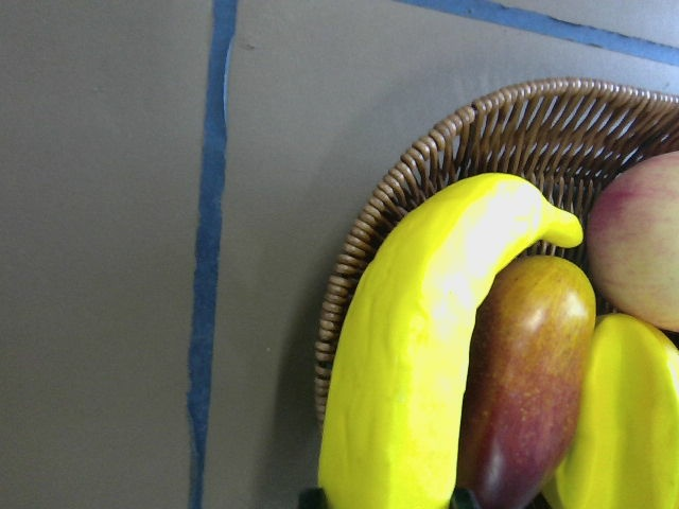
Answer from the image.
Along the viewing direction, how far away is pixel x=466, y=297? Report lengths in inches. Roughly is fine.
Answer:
It's about 6 inches away.
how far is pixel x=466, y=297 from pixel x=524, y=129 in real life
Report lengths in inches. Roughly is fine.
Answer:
Close to 4 inches.
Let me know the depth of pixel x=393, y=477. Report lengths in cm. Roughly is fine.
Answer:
About 13 centimetres.
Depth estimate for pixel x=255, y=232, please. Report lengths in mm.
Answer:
I'd say 214 millimetres.
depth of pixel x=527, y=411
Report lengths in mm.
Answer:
Looks like 184 millimetres.
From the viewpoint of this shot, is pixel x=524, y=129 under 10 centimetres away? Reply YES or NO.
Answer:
NO.
